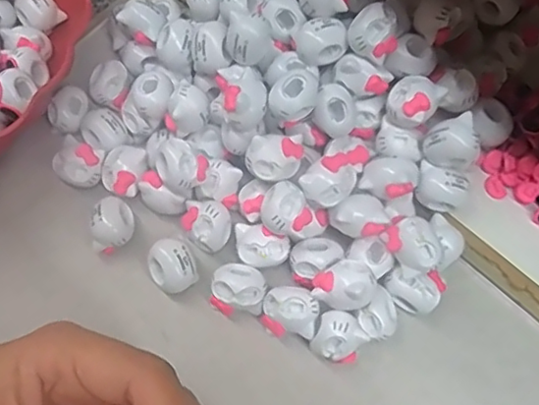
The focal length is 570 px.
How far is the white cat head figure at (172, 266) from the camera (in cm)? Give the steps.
Opposite edges: (172, 238), (172, 294)
Physical size ~ 2.7 cm
Apparent size = 294 - 238 = 56 px
Distance from the camera = focal length * physical size / apparent size = 570 * 2.7 / 56 = 27.5 cm
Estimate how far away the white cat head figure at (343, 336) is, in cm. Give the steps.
Opposite edges: (320, 319), (369, 341)
Physical size ~ 2.4 cm
Apparent size = sqrt((369 - 320)**2 + (341 - 319)**2) = 54 px
Distance from the camera = focal length * physical size / apparent size = 570 * 2.4 / 54 = 25.3 cm
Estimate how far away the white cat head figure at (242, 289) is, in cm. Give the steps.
Opposite edges: (210, 289), (267, 289)
Physical size ~ 2.6 cm
Apparent size = 267 - 210 = 57 px
Distance from the camera = focal length * physical size / apparent size = 570 * 2.6 / 57 = 26.0 cm
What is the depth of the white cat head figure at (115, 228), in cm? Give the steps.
Opposite edges: (110, 195), (110, 253)
Physical size ~ 2.9 cm
Apparent size = 253 - 195 = 58 px
Distance from the camera = focal length * physical size / apparent size = 570 * 2.9 / 58 = 28.5 cm
